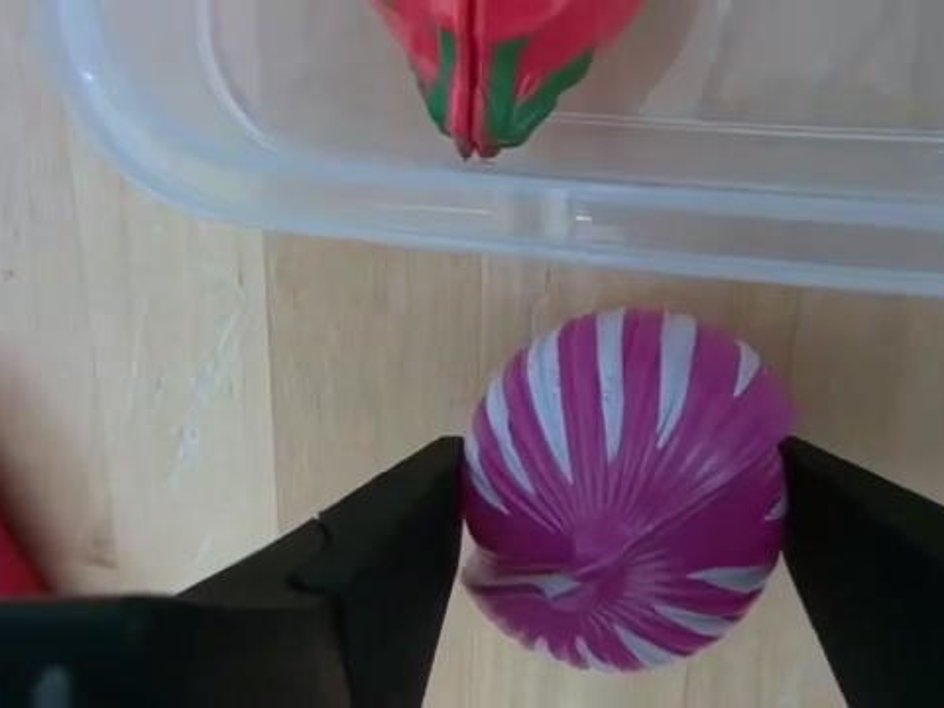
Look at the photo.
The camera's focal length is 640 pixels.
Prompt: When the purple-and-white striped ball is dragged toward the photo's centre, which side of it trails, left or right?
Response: Right.

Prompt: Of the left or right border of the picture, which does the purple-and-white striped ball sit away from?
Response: Left.

